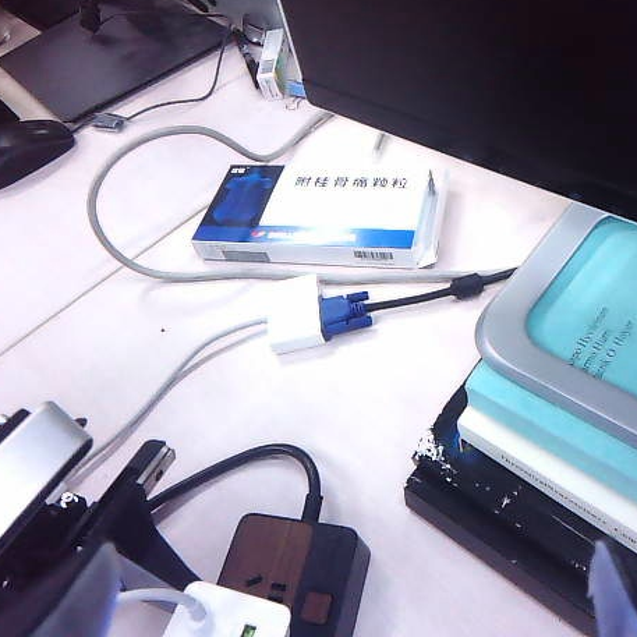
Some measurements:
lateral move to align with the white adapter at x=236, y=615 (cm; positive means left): 6.3
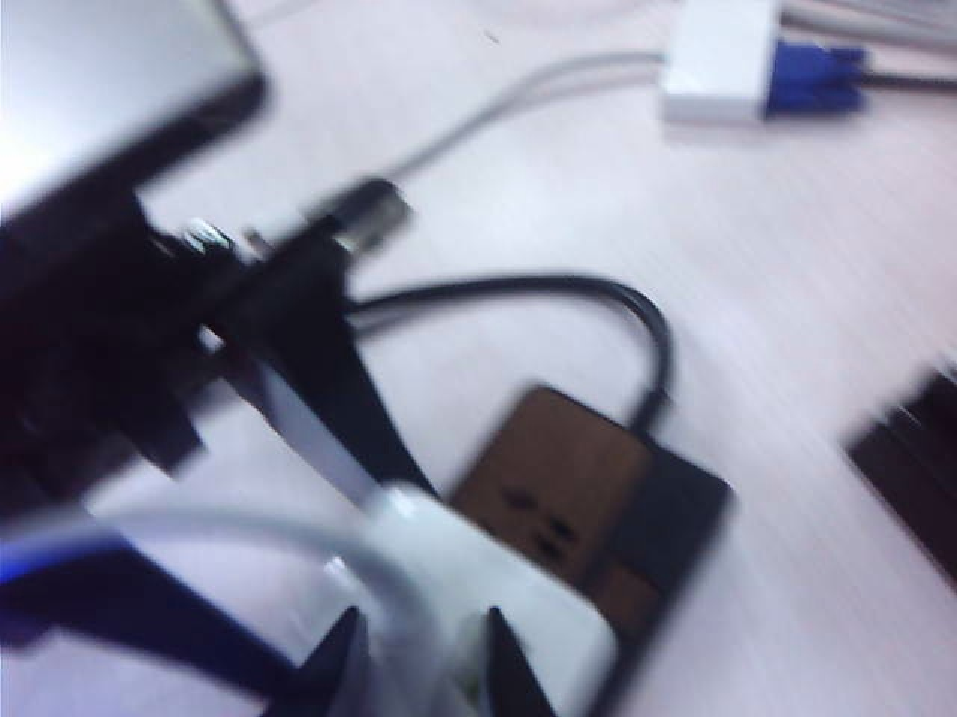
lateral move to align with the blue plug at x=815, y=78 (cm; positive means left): -13.2
